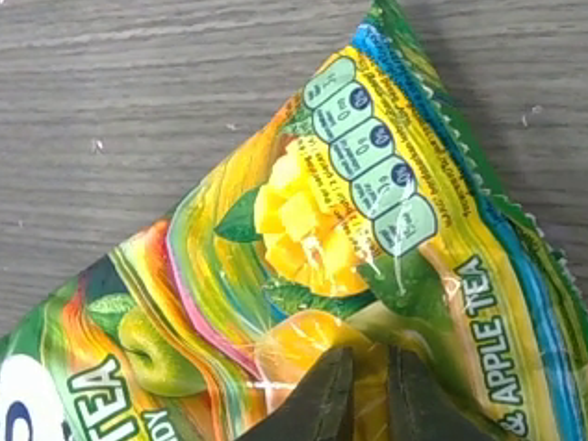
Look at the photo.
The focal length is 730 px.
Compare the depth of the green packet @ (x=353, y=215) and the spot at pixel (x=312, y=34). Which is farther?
the spot at pixel (x=312, y=34)
